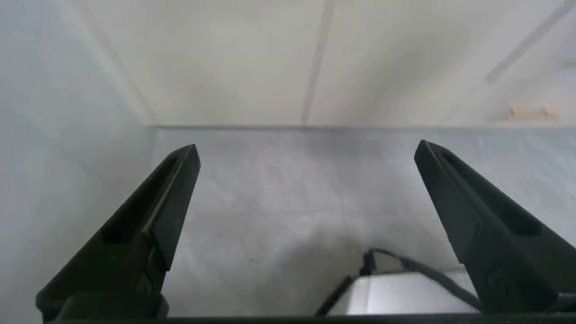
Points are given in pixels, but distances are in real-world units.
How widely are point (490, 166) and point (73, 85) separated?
1.205 meters

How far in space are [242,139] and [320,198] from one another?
1.023 feet

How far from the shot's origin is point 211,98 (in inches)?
28.03

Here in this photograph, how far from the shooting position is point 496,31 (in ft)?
1.770

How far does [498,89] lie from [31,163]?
972 millimetres

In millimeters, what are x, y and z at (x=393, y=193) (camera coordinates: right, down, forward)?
(341, 76, 914)

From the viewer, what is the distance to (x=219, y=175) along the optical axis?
0.887 m

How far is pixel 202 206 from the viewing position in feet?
2.785

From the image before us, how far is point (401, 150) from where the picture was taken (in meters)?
0.969

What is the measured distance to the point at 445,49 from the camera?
0.578 metres

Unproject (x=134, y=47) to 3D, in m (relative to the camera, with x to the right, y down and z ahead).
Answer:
(-0.292, -0.236, 0.553)

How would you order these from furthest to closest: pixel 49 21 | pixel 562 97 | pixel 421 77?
pixel 562 97, pixel 421 77, pixel 49 21

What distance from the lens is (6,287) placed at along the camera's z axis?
1.236ft

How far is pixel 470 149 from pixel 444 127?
0.219 metres

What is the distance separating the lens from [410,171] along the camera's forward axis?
0.946 m

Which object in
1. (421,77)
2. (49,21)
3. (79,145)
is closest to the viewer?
(49,21)

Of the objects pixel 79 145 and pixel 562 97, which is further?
pixel 562 97

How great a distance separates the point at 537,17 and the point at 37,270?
3.069ft

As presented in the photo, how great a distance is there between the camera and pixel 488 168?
3.248 ft

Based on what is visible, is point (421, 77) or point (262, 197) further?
point (262, 197)

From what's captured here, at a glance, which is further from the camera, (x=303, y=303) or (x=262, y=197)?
(x=262, y=197)

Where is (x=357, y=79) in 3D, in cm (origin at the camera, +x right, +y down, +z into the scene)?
(16.6, -20.5, 66.4)

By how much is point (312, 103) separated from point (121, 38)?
0.439m
